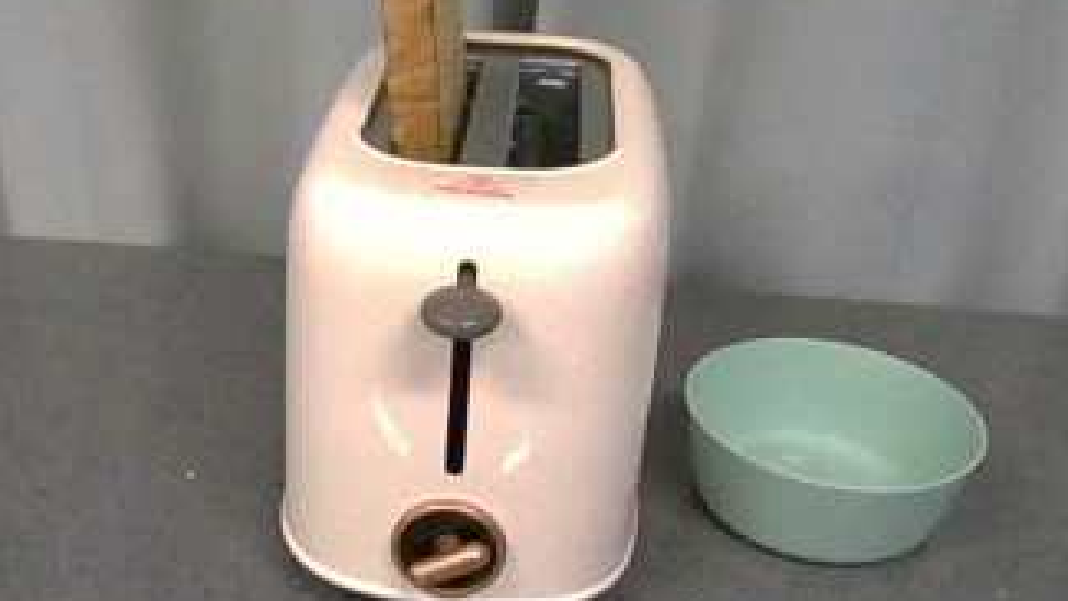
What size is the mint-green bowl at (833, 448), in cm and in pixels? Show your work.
Actual size ≈ 11.2 cm
Opposite edges: (695, 451), (984, 451)
Apparent size = 984 - 695 = 289 px
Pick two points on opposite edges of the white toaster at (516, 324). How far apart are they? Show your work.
Actual size ≈ 12.1 cm
Opposite edges: (287, 306), (654, 335)
Apparent size = sqrt((654 - 287)^2 + (335 - 306)^2) = 368 px
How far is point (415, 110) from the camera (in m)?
0.459
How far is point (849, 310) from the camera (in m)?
0.729
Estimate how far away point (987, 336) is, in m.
0.701
